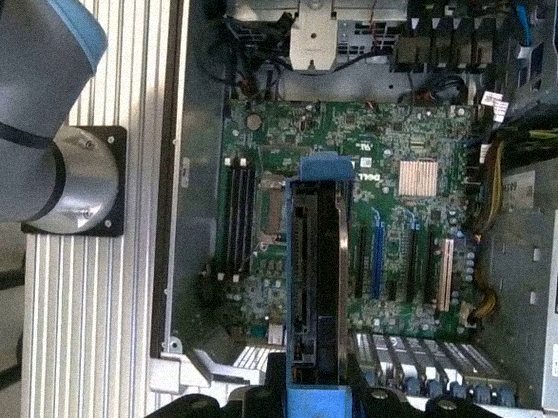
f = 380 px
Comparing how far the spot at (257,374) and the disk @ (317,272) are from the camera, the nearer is the disk @ (317,272).
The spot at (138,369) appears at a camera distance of 20.8 inches.
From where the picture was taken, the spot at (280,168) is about 19.2 inches away.
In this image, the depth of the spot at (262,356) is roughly 15.9 inches.
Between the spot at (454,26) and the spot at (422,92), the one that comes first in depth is the spot at (454,26).
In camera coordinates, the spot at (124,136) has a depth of 21.1 inches.
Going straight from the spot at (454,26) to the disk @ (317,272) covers 15.0 inches.
